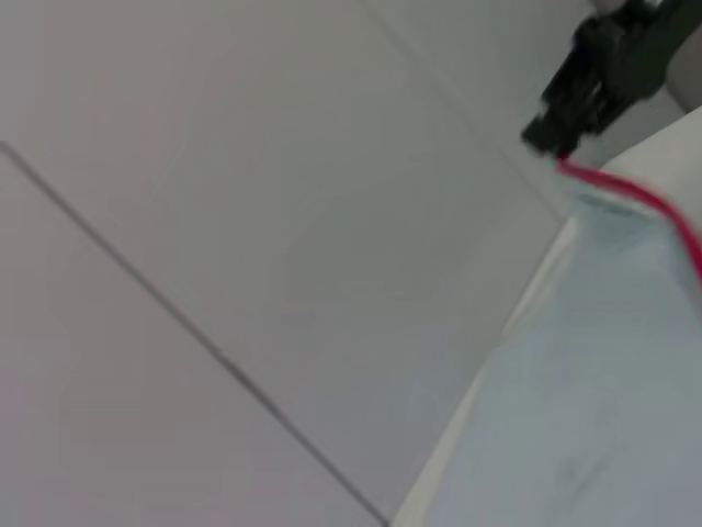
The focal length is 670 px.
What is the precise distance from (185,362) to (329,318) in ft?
0.360

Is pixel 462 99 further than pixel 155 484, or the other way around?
pixel 462 99

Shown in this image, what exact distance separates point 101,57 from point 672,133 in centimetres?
48.0

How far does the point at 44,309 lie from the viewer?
0.389 metres

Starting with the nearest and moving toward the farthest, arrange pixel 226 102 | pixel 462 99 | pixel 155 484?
pixel 155 484 < pixel 226 102 < pixel 462 99

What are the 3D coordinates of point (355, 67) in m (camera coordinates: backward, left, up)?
(-0.573, -0.010, 0.170)

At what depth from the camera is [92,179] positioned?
1.405 feet

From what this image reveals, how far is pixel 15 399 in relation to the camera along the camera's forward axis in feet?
1.206

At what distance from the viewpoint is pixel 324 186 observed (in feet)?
1.692

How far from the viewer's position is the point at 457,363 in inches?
20.55

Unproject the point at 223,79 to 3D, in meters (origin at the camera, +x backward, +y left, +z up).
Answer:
(-0.503, 0.090, 0.140)

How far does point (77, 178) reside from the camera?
0.424 metres

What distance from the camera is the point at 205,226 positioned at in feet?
1.492

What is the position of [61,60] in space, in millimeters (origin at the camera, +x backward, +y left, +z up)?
(-444, 185, 135)

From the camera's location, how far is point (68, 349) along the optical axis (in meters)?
0.388

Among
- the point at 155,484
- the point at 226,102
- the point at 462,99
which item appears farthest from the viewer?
the point at 462,99

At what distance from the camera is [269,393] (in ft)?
1.434

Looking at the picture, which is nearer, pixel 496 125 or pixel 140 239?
pixel 140 239

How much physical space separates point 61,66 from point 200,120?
0.309 ft

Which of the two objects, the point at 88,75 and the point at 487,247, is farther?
the point at 487,247

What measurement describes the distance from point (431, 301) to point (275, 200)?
14.7 cm

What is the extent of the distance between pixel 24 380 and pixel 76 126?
0.165m

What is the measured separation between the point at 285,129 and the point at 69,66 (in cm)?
15.5
